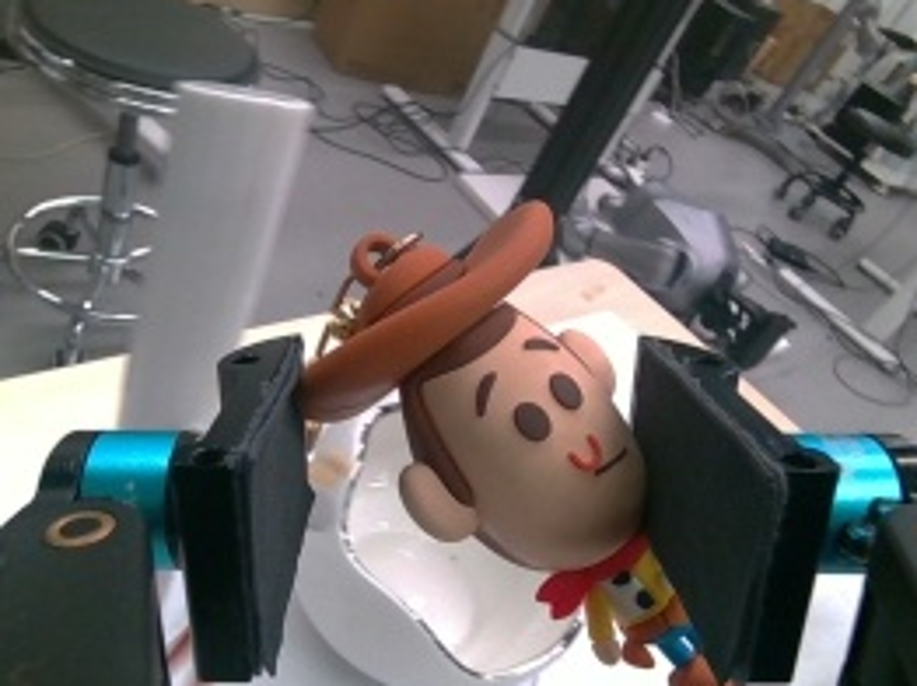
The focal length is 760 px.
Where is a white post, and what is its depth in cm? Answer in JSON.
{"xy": [218, 236], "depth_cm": 12.4}
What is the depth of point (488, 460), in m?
0.102
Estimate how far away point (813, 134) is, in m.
3.527
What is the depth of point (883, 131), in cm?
288.3
